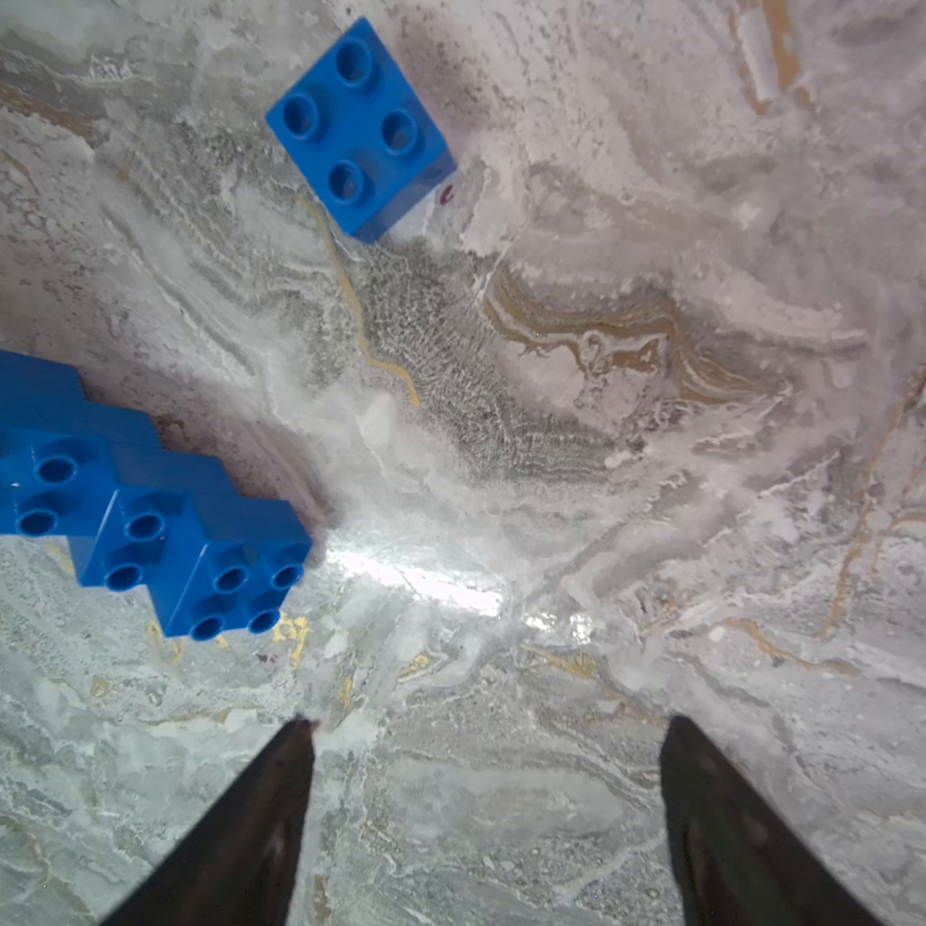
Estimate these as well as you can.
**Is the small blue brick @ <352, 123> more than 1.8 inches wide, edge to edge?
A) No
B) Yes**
A) No

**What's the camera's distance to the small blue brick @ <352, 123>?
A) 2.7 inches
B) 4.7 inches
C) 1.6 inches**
B) 4.7 inches

